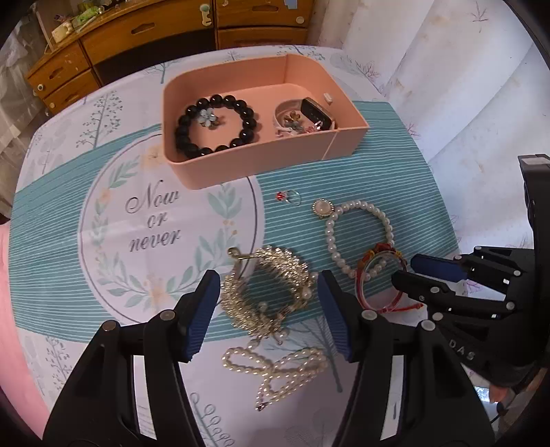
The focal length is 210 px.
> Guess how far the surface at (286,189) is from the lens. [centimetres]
It's 19.1 centimetres away.
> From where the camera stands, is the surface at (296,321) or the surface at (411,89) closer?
Closer: the surface at (296,321)
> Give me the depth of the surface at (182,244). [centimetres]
The depth is 16.9 centimetres.
